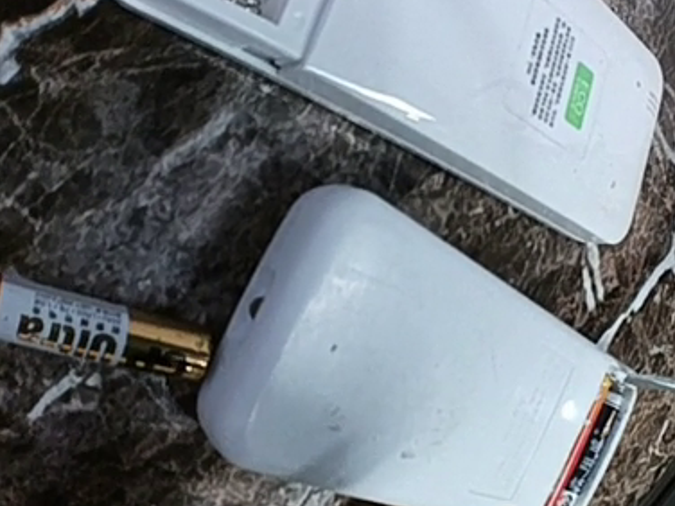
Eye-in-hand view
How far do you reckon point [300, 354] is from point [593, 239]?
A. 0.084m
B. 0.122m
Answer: A
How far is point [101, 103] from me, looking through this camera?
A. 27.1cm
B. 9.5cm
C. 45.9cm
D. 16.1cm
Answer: B
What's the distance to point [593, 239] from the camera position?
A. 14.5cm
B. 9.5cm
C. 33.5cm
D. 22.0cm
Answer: A
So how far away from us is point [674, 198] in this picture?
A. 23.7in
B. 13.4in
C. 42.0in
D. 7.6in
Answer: D
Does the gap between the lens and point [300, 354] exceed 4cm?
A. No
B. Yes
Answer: B
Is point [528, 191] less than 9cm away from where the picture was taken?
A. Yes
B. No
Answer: B
